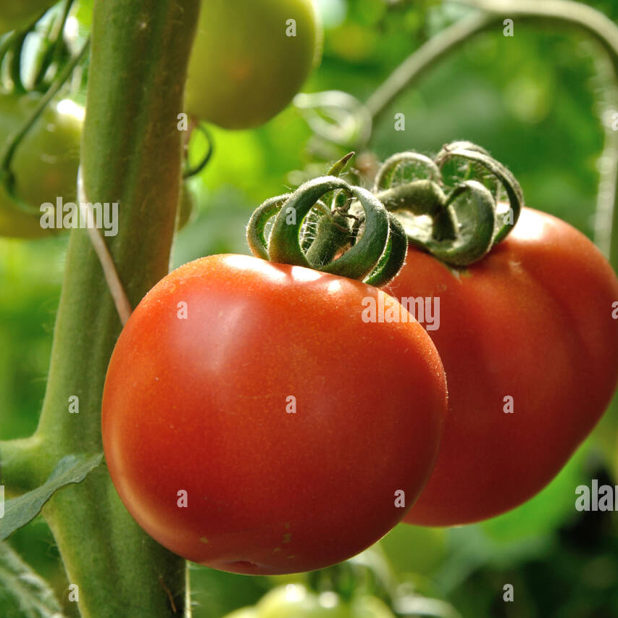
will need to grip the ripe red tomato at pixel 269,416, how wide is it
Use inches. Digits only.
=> 2.4
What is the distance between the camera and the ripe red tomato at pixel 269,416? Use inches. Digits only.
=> 9.8
